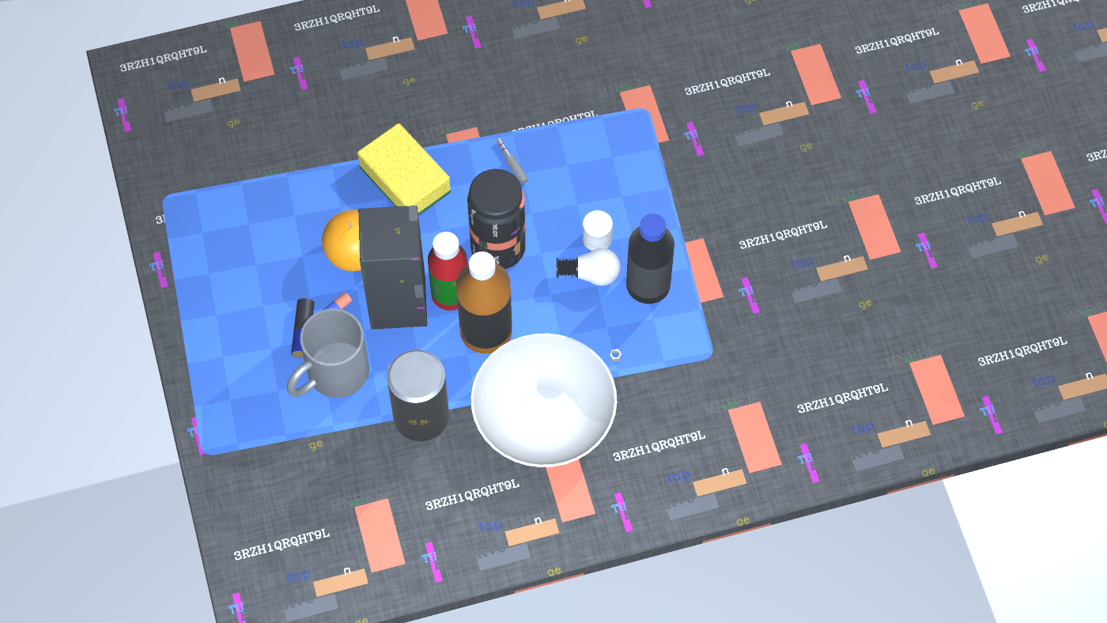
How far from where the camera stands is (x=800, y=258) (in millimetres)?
2879

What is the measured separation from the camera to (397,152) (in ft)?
9.514

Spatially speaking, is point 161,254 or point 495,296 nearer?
point 495,296

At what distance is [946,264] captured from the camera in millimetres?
2875

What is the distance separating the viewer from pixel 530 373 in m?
2.803

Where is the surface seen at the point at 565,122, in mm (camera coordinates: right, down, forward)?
(15, -237, 2962)

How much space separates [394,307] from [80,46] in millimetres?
1445

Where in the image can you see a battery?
[300, 320]

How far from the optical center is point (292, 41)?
3.015m

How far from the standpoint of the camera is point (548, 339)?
9.152 feet

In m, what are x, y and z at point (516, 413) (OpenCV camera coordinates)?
(-0.043, 0.121, 2.784)

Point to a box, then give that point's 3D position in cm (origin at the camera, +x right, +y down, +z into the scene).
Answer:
[392, 266], at (-18.3, -5.1, 269.1)

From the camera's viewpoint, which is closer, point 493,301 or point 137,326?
point 493,301

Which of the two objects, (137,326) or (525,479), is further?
(137,326)

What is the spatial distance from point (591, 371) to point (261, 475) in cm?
40.5

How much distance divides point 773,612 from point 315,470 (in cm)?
105.5

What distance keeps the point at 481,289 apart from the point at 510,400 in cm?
16.4

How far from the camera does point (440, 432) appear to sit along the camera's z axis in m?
2.767

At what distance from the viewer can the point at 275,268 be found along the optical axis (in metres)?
2.873
